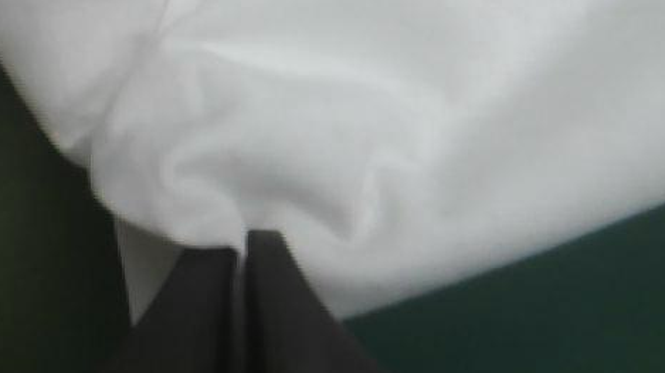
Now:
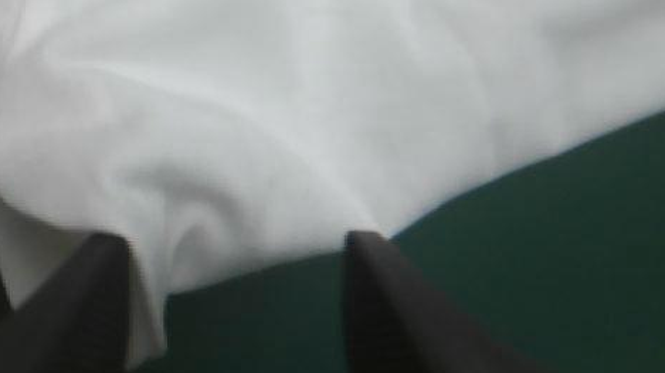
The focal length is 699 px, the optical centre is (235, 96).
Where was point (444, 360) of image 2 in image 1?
on the gripper
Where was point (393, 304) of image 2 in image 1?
on the gripper
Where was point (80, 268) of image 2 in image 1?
on the gripper
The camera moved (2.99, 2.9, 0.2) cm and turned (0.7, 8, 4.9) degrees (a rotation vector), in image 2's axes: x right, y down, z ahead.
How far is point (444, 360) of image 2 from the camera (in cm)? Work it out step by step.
Same point in image 1: it moves with the camera, so can't triangulate
Depth ≈ 7.8 cm
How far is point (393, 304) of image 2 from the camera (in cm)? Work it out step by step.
Same point in image 1: it moves with the camera, so can't triangulate
Depth ≈ 9.1 cm
